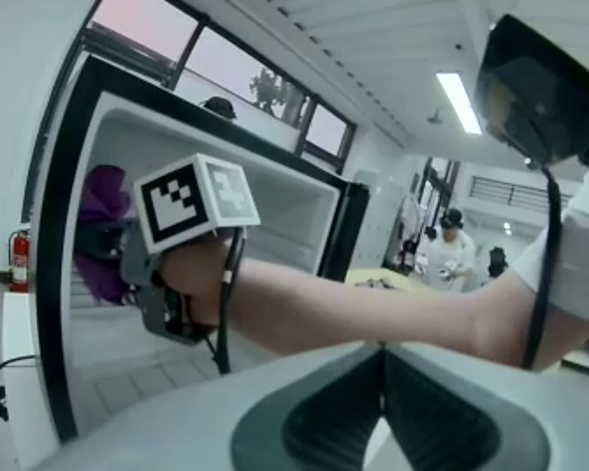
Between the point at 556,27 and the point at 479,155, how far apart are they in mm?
2330

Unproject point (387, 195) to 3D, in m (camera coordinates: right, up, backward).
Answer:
(1.164, 0.505, -3.200)

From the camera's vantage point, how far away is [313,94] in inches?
111.22

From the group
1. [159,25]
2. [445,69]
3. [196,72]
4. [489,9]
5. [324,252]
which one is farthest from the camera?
[196,72]

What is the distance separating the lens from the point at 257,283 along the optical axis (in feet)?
0.77

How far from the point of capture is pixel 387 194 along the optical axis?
3183mm

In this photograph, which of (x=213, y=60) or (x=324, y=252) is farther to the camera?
(x=213, y=60)

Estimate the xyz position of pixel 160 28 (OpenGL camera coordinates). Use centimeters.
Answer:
(-114.7, 155.3, -175.6)

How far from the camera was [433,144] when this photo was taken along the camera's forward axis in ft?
10.78

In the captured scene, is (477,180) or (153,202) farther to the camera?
(477,180)

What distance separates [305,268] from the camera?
0.41 meters

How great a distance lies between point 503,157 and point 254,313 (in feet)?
12.42

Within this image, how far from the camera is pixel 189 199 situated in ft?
0.70

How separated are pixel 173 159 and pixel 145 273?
21.9cm

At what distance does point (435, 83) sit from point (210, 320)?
2.69 metres

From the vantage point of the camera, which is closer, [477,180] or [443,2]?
[443,2]

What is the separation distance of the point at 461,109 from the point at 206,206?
2.29 m

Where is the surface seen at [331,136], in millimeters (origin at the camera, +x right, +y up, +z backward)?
(427, 1253, -3209)

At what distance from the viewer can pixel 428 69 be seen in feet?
6.12

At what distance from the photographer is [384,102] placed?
9.524 ft

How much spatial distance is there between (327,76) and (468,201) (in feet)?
8.96

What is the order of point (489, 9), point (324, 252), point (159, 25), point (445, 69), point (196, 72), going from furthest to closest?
point (196, 72) → point (159, 25) → point (445, 69) → point (489, 9) → point (324, 252)

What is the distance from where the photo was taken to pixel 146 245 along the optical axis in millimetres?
216
